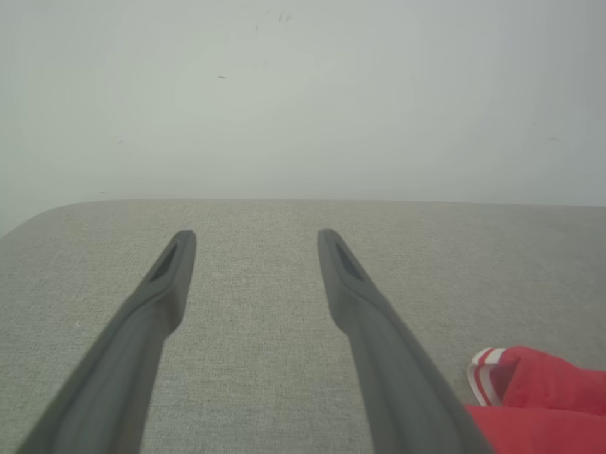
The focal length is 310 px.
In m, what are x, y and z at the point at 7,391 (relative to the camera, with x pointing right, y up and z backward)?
(-0.208, -0.118, -0.192)

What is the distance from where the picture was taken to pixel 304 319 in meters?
0.266

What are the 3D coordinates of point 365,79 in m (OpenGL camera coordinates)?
(0.110, 0.265, -0.561)

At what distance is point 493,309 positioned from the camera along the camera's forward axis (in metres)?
0.293

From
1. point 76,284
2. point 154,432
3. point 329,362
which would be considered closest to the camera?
point 154,432

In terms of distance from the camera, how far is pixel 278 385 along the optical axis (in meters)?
0.217

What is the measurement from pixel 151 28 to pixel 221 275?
0.460 m

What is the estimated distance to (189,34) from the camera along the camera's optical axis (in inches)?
19.44

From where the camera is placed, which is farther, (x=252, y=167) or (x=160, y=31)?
(x=252, y=167)

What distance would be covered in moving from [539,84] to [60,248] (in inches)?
32.32

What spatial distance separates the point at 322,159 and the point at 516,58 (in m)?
0.383

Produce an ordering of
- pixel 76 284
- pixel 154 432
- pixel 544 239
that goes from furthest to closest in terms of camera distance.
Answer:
pixel 544 239
pixel 76 284
pixel 154 432

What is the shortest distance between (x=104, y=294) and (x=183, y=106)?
0.404 metres

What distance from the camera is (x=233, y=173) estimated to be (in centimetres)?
62.6

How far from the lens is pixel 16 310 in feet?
0.827

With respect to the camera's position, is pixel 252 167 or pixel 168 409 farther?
pixel 252 167

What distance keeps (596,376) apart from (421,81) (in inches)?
19.90

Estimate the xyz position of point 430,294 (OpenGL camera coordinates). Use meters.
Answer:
(0.117, -0.063, -0.304)

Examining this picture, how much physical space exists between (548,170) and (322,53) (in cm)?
53.7

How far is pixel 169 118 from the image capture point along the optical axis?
22.09 inches

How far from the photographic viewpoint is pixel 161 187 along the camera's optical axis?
631 mm

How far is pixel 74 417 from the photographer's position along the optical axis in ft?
0.155

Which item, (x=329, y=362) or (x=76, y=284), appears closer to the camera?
(x=329, y=362)
